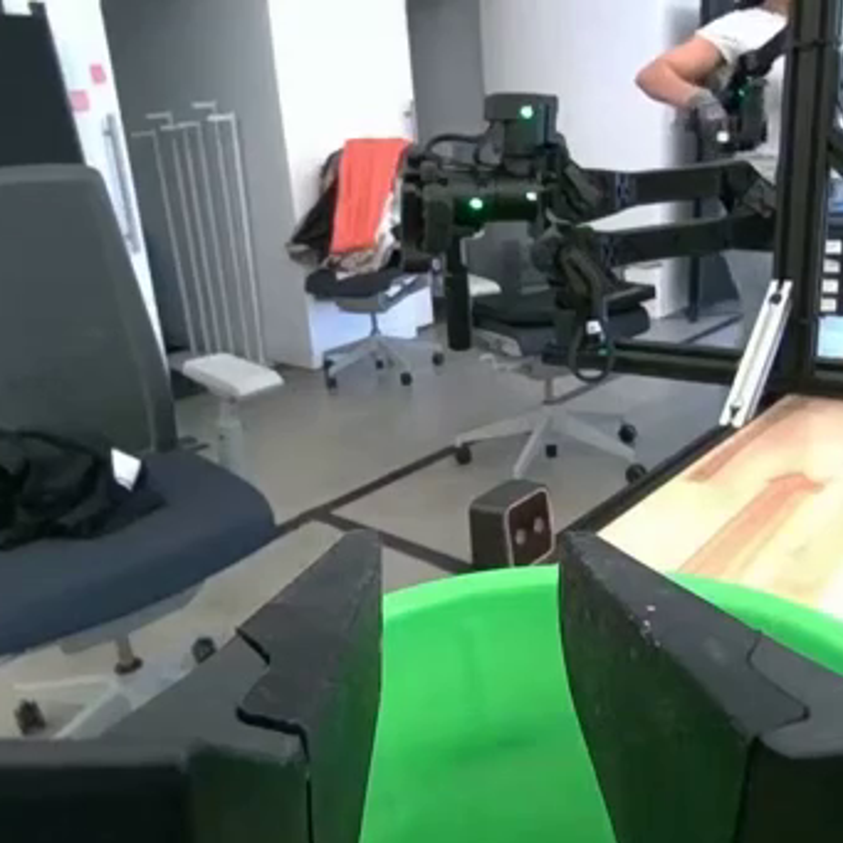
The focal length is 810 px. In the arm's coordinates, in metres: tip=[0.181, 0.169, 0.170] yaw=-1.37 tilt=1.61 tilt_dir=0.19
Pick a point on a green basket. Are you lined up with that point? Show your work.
Green basket: pixel (485, 807)
Going straight down, the gripper lands: below the image
Gap right in the image ≈ 0.000 m
Gap up in the image ≈ 0.084 m
Image right, in the arm's axes = (cos(yaw), sin(yaw)) = (cos(-1.37), sin(-1.37)) = (0.199, -0.980)
Image up, in the arm's axes = (-sin(yaw), cos(yaw)) = (0.980, 0.199)
Move = gap right × image right + gap up × image up = 0.000 × (0.199, -0.980) + 0.084 × (0.980, 0.199) = (0.082, 0.017) m
New position = tip + move = (0.181, 0.169) + (0.082, 0.017) = (0.263, 0.186) m
Distance to move = √(0.082² + 0.017²) = 0.084 m
Lined up (within 0.02 m)? 0.084 ≥ 0.02, so no
